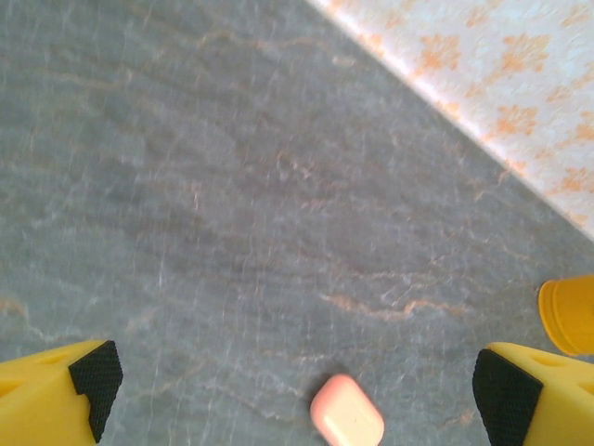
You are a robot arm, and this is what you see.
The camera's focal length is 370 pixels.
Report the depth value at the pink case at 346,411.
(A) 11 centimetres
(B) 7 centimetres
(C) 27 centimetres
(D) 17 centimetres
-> (C) 27 centimetres
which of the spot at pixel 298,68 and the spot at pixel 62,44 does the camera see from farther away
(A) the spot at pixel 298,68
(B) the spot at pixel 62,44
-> (A) the spot at pixel 298,68
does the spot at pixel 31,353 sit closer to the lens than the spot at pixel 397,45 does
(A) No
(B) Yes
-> (B) Yes
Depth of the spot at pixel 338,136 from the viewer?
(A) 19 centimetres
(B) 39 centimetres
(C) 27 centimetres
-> (B) 39 centimetres
